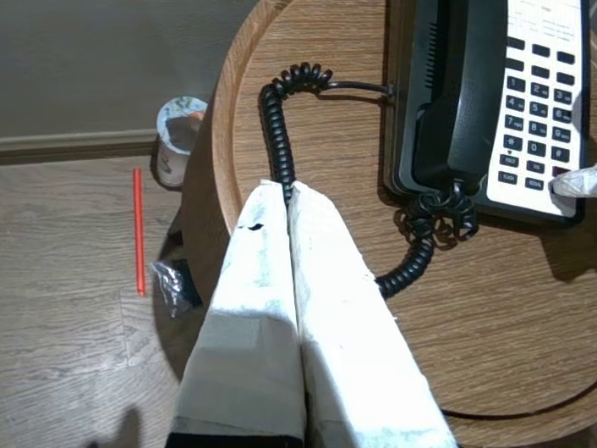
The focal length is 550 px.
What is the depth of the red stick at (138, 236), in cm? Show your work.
Actual span ≈ 23.8 cm
Opposite edges: (137, 168), (140, 295)
Apparent span = √((140 − 137)² + (295 − 168)²) = 127 px
Depth = focal length × actual span ÷ apparent span = 550 × 23.8 ÷ 127 = 103.1 cm
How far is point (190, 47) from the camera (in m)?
0.730
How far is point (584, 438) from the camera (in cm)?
105.0
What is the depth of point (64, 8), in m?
0.607
